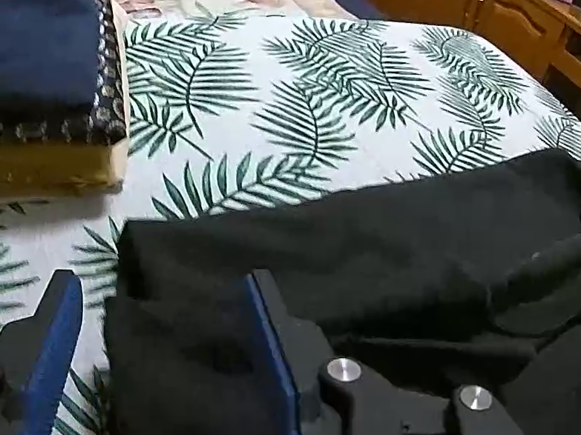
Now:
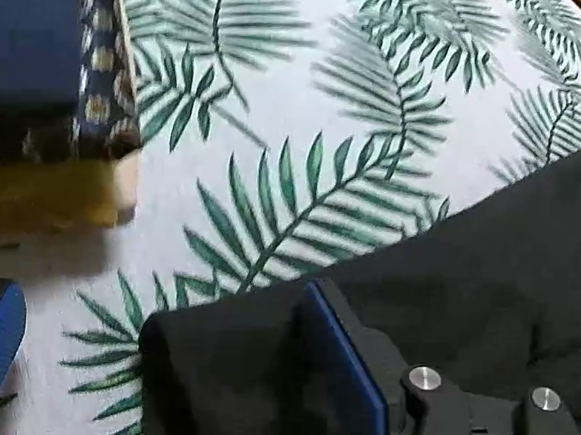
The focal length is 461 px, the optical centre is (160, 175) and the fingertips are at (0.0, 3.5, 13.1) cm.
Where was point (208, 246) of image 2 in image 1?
[166, 207]
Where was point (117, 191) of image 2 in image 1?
[111, 166]
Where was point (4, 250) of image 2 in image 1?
[40, 204]
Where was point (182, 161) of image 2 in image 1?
[155, 163]
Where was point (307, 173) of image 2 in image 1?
[237, 173]
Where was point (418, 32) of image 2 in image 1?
[345, 92]
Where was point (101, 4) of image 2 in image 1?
[109, 63]
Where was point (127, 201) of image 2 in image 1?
[118, 177]
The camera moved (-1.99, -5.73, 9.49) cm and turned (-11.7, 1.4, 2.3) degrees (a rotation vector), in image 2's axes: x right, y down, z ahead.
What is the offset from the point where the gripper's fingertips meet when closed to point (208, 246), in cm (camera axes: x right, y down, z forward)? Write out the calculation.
Same point in image 1: (166, 207)
Lens distortion: small
With the camera's turn undone = (166, 207) rotated by (11.7, -1.4, -2.3) degrees = (154, 112)
Parallax in y = 112 - 246 = -134 px
Pixels from centre = 112 - 175 = -63 px
Depth = (focal length * move down - pixels from centre * move ahead) / parallax = (461 * (-5.73) - (-63) * 9.49) / (-134) = (-2641.53 - (-597.87)) / (-134) = -2043.66 / (-134) = 15.3 cm
Right of the camera = (x - centre x) * depth / focal length = (208 - 160) * 15.3 / 461 = 1.6 cm
Down from the camera = (y - centre y) * depth / focal length = (246 - 175) * 15.3 / 461 = 2.4 cm
From the fingertips = (right, down, depth) - fingertips = (1.6, 2.4, 15.3) - (0.0, 3.5, 13.1) = (1.6, -1.1, 2.2) cm
Between the fingers? no
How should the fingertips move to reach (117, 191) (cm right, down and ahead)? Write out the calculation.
Same point in image 1: (111, 166)
Lens distortion: small
With the camera's turn undone = (111, 166) rotated by (11.7, -1.4, -2.3) degrees = (96, 72)
Parallax in y = 72 - 191 = -119 px
Pixels from centre = 72 - 175 = -103 px
Depth = (focal length * move down - pixels from centre * move ahead) / parallax = (461 * (-5.73) - (-103) * 9.49) / (-119) = (-2641.53 - (-977.47)) / (-119) = -1664.06 / (-119) = 14.0 cm
Right of the camera = (x - centre x) * depth / focal length = (117 - 160) * 14.0 / 461 = -1.3 cm
Down from the camera = (y - centre y) * depth / focal length = (191 - 175) * 14.0 / 461 = 0.5 cm
From the fingertips = (right, down, depth) - fingertips = (-1.3, 0.5, 14.0) - (0.0, 3.5, 13.1) = (-1.3, -3.0, 0.9) cm
Between the fingers? no
